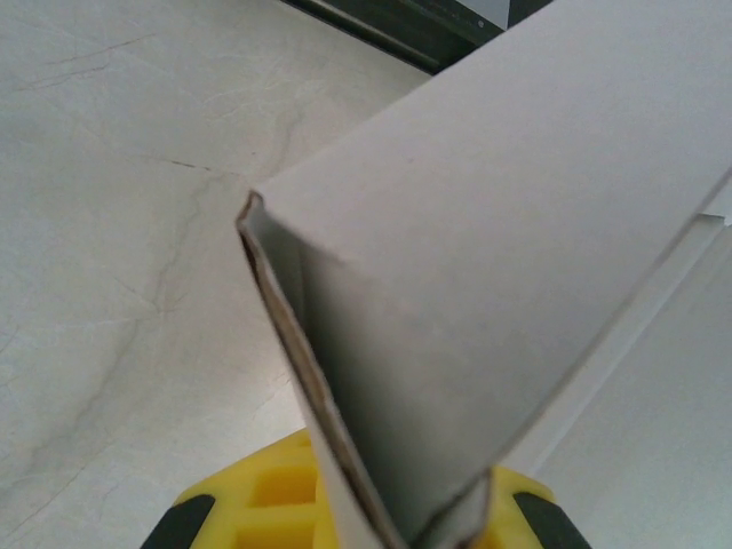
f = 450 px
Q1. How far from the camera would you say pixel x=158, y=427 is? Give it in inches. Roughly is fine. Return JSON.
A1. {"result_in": 8}

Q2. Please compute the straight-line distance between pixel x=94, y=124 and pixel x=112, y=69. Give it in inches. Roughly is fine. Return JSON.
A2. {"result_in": 1}

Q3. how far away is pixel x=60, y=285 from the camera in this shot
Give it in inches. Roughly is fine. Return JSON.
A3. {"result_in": 7}

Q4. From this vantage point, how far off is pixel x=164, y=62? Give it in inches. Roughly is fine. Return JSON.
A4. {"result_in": 8}

